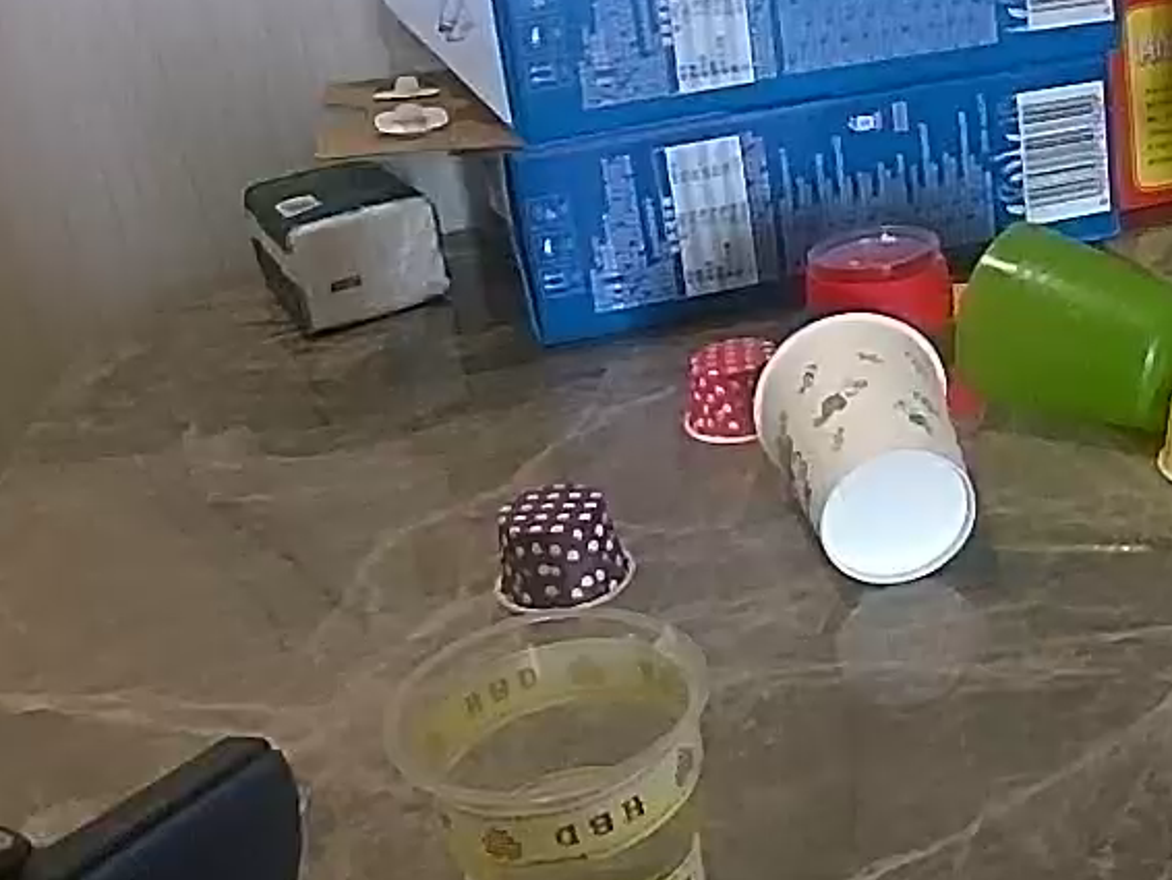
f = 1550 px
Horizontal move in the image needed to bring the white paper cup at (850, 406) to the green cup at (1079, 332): right.
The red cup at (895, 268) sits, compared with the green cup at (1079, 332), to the left in the photo.
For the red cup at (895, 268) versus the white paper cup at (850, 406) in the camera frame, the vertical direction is up.
